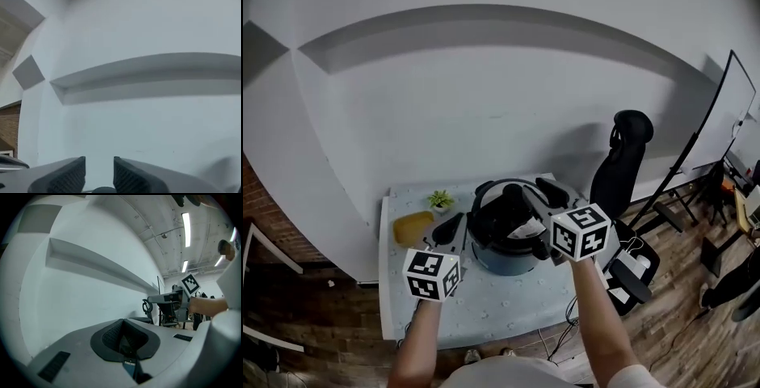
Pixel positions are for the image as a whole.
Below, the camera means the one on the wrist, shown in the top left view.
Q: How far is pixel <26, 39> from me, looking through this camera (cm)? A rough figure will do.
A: Pixel <26, 39> sits about 60 cm away.
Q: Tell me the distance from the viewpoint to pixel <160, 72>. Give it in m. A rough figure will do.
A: Roughly 0.54 m from the viewpoint.
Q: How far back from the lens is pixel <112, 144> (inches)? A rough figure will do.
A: I'd estimate 20 in.
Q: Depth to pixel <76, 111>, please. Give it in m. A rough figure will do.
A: 0.62 m from the camera.
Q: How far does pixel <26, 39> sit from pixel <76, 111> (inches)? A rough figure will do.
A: My estimate is 35 in.
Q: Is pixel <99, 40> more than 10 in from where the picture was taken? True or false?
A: True.
